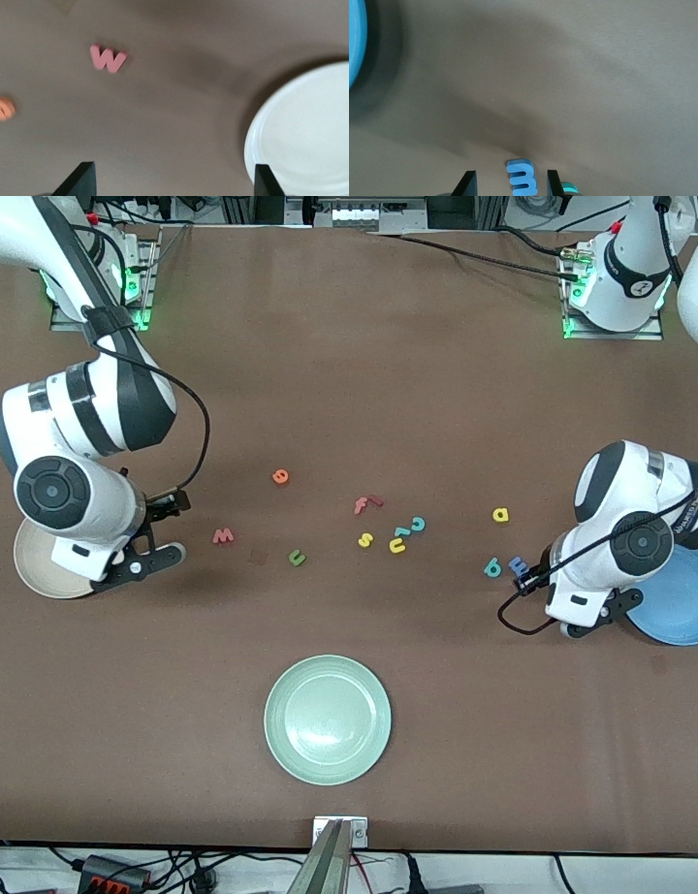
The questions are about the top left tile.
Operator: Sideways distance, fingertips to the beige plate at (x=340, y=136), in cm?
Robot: Right 17.3 centimeters.
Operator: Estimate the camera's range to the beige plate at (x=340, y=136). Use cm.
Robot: 29.7 centimeters.
